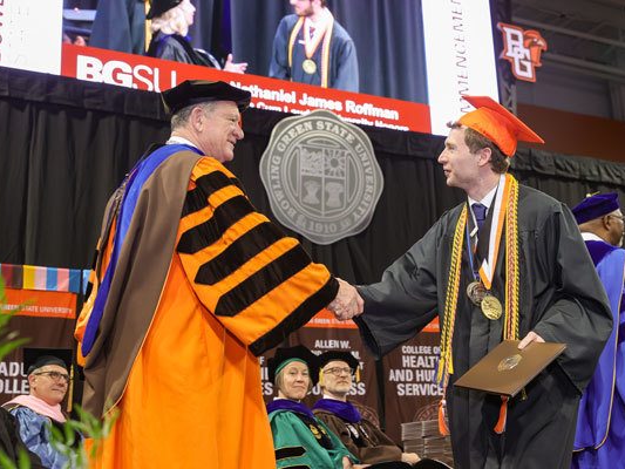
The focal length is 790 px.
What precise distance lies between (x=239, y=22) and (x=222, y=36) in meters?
0.26

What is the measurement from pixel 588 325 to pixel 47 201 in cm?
495

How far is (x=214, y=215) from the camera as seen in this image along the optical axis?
8.42 ft

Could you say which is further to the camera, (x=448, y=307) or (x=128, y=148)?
(x=128, y=148)

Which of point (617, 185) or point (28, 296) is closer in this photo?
point (28, 296)

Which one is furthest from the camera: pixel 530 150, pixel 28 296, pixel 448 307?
pixel 530 150

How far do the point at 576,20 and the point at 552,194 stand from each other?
6.16 metres

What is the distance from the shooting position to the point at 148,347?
95.6 inches

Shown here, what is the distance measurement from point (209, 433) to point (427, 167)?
6214 mm

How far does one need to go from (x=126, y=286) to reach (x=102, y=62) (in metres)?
4.83

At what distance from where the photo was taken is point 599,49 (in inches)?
581

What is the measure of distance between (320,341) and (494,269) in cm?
446

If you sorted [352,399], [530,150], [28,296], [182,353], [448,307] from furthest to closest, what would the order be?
[530,150] → [352,399] → [28,296] → [448,307] → [182,353]

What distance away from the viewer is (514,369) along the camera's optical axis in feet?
7.67

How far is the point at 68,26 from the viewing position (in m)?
6.63

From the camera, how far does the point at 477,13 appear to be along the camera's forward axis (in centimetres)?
885

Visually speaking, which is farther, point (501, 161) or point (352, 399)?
point (352, 399)

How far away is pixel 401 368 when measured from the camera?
24.1 ft

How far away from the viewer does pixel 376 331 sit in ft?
9.98

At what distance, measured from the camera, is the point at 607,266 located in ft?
12.7

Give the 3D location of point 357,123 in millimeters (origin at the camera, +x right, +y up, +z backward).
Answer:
(447, 1112, -7896)

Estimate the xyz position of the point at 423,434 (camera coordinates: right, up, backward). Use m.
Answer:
(0.95, -1.70, -6.70)

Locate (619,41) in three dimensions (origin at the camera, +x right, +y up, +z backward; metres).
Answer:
(5.59, 3.51, -14.24)
